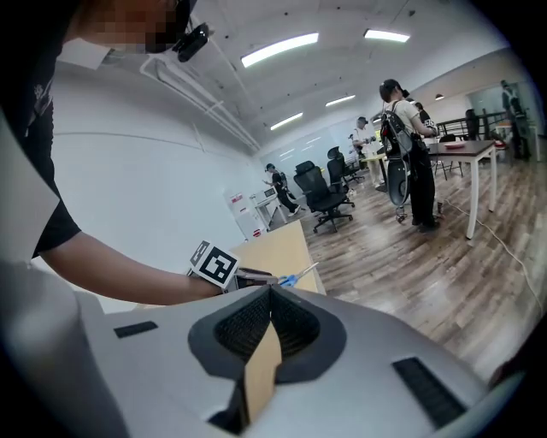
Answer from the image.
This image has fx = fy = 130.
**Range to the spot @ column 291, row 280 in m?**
0.34 meters

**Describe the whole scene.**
This is a wide-angle view of a bright room with white walls, ceiling lights and a wood-look floor. Several people are standing at tables, and there are black office chairs in the middle of the room. In the foreground are a grey gripper and the arm of a person wearing a patterned marker on the wrist.

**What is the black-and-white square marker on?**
The person's wrist

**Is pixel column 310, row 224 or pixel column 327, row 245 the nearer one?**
pixel column 327, row 245

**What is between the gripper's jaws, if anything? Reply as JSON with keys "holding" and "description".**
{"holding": true, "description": "a flat, tan, wood-coloured piece"}

